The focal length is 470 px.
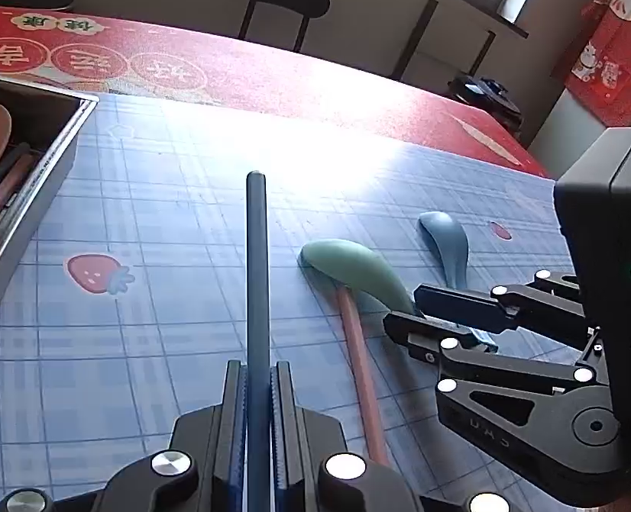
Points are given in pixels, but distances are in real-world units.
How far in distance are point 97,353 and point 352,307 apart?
0.131 meters

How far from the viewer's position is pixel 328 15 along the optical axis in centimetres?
128.7

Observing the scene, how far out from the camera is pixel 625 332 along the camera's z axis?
112 mm

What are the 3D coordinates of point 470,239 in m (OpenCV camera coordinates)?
(0.129, -0.014, 0.376)

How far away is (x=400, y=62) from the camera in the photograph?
1517 mm

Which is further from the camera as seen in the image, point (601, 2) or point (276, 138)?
point (601, 2)

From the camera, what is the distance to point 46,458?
4.99 inches

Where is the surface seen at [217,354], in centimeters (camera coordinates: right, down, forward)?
(-4.1, 4.1, 19.2)

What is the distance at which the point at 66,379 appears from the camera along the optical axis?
0.152 meters

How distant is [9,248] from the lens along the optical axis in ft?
0.490

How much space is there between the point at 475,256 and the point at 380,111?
0.796ft

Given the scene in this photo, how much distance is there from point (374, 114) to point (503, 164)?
0.687 feet

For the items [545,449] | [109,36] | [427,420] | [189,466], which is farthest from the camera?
[109,36]

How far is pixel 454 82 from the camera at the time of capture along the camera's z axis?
1.409 metres

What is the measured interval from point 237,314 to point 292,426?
0.126 m

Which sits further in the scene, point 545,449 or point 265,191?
point 265,191

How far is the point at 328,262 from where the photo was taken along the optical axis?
9.98 inches

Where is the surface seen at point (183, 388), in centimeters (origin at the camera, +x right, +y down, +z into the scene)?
(-5.0, 5.1, 17.2)

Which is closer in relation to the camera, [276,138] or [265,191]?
[265,191]

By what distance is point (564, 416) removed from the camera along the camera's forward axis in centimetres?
14.0

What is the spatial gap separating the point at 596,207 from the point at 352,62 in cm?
148.2

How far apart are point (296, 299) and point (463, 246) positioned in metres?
0.150

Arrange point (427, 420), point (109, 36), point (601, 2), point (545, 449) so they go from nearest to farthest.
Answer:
point (545, 449), point (427, 420), point (109, 36), point (601, 2)
